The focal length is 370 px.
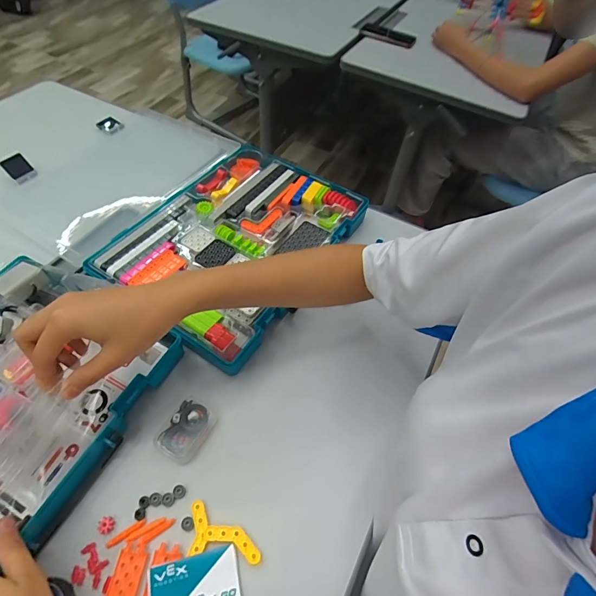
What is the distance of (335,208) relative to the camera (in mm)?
597

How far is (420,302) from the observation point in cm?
34.5

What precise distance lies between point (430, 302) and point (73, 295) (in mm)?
306

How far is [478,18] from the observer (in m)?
1.205

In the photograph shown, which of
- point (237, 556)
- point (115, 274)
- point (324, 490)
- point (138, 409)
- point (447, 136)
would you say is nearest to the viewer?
point (237, 556)

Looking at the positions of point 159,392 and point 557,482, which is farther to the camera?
point 159,392

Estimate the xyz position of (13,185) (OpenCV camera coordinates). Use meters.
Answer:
(-0.473, -0.188, 0.610)

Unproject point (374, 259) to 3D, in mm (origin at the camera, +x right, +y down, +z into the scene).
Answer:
(83, -41, 395)

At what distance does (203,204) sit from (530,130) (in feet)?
3.542

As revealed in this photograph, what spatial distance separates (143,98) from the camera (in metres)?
1.794

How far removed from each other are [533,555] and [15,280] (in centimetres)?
55.2

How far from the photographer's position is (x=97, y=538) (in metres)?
0.353

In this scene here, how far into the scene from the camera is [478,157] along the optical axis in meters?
1.137

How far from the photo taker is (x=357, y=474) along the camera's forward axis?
1.298 ft

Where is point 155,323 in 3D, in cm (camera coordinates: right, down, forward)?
(-12.0, 2.1, 30.9)

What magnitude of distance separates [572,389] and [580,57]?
1.177 metres

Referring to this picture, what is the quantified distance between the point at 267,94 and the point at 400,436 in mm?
1201

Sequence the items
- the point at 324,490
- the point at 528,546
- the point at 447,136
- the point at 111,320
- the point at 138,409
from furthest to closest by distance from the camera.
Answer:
the point at 447,136 → the point at 138,409 → the point at 324,490 → the point at 111,320 → the point at 528,546

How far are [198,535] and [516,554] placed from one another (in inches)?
11.16

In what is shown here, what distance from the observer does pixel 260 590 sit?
0.336 metres

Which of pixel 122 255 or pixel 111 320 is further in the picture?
pixel 122 255

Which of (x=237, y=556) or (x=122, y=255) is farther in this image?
(x=122, y=255)

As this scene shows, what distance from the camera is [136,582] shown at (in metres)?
0.334
